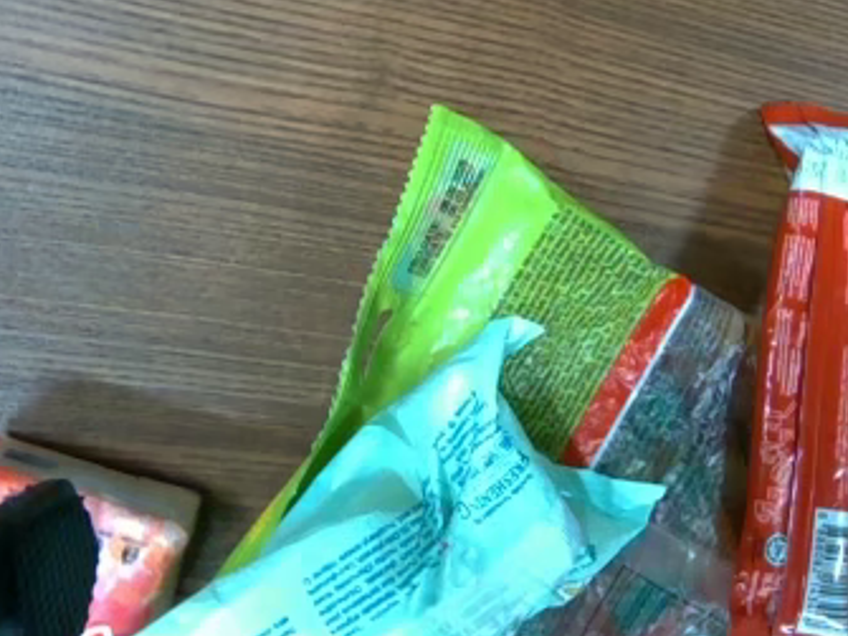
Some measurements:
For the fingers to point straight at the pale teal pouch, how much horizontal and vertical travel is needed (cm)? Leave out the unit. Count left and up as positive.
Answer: [1.2, -6.5]
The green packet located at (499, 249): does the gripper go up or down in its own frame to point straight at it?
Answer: down
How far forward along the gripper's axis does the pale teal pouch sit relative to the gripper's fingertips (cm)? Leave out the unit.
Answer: 6.1
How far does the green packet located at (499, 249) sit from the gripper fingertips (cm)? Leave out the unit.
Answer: 12.0
